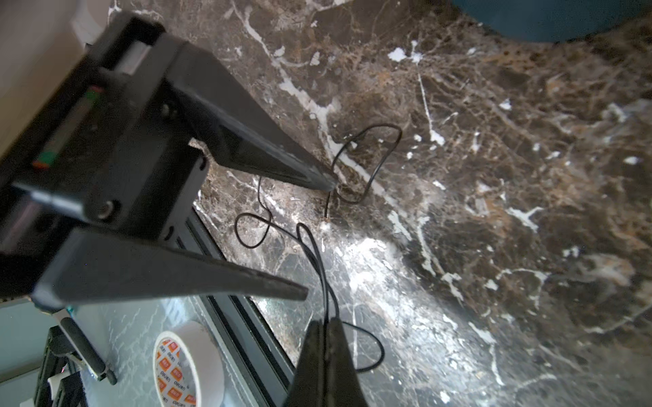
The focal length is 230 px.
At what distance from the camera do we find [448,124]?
0.13 metres

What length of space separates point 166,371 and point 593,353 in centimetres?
35.1

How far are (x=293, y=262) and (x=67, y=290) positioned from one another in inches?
5.24

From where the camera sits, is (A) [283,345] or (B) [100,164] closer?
(B) [100,164]

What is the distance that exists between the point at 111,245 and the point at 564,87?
0.621 ft

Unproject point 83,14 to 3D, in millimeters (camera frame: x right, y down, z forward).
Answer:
(-431, -311, 403)

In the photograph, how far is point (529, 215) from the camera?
112mm

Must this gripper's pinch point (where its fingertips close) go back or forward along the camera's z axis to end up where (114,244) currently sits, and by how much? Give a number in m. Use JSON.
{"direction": "back", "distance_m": 0.025}

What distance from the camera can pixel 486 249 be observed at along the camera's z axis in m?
0.12

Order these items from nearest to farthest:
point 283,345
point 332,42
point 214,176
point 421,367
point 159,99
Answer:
point 159,99 → point 421,367 → point 332,42 → point 283,345 → point 214,176

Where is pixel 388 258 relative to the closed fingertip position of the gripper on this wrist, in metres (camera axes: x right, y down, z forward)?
(0.041, -0.016, 0.053)

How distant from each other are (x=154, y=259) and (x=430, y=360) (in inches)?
5.91

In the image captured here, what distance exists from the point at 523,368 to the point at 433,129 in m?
0.12

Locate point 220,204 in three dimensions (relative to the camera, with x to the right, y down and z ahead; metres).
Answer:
(-0.109, 0.003, 0.235)

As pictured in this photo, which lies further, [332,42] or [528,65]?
[332,42]

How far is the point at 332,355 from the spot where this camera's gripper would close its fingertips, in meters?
0.02

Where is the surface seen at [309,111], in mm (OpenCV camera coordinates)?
(-13, -65, 177)

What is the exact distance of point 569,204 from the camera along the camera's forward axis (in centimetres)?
10.5

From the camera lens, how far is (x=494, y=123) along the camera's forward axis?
0.12 meters

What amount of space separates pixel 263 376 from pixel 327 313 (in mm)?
127

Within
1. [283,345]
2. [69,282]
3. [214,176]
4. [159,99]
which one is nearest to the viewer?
[69,282]

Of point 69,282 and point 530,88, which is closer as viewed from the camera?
point 69,282

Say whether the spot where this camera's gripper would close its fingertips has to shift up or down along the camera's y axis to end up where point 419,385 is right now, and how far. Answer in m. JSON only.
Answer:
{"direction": "down", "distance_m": 0.054}

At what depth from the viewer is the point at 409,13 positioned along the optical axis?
139 millimetres

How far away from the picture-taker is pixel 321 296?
173 millimetres

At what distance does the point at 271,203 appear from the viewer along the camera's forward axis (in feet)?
0.65

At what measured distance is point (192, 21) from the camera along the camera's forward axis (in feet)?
0.84
